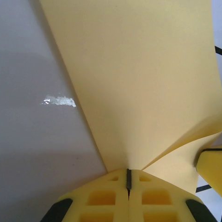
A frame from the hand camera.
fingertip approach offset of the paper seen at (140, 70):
0.021 meters
